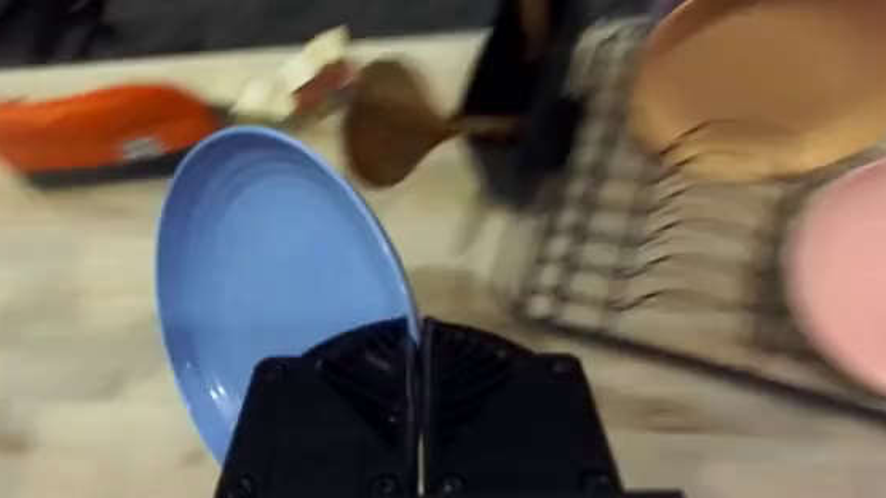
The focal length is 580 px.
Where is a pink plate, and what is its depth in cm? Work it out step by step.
Location: (848, 256)
Edge pixels: (849, 174), (849, 372)
Apparent span = 372 - 174 = 198 px
Real span ≈ 14.4 cm
Distance = focal length · real span / apparent span = 580 · 14.4 / 198 = 42.2 cm
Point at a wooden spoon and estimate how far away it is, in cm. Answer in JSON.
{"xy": [395, 126], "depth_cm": 33.3}
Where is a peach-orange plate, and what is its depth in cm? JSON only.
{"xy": [771, 90], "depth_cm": 42.3}
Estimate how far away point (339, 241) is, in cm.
21.6
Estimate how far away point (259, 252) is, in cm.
23.5
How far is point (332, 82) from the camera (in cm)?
53.5
